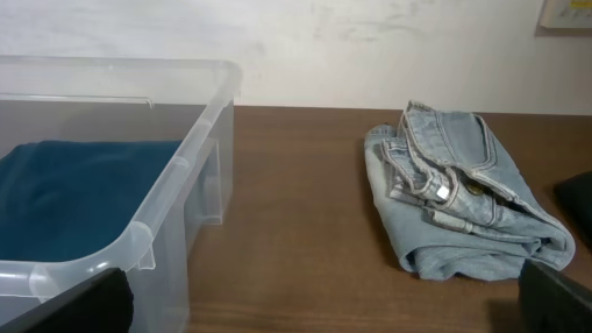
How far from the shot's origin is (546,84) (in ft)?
1.96

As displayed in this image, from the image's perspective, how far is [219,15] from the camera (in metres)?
0.56

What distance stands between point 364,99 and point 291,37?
158 mm

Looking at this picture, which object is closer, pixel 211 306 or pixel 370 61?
pixel 211 306

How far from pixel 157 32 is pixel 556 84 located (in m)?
0.65

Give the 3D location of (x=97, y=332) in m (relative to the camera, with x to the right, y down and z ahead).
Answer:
(-0.043, 0.036, 0.085)

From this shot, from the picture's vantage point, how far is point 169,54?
595mm

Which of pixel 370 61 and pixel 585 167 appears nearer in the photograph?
pixel 585 167

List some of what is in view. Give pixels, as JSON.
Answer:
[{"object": "container", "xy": [116, 256]}]

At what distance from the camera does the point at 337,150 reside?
0.51 metres

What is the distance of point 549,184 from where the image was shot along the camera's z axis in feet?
1.44

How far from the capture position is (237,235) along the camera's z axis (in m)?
0.36

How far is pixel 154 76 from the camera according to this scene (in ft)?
1.22

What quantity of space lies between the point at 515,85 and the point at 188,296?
586 millimetres

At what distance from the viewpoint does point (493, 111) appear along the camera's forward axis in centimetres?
62.6

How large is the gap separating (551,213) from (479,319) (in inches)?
7.16

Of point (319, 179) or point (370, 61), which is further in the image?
point (370, 61)

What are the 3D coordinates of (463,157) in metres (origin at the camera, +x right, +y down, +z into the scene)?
(0.186, -0.010, 0.411)
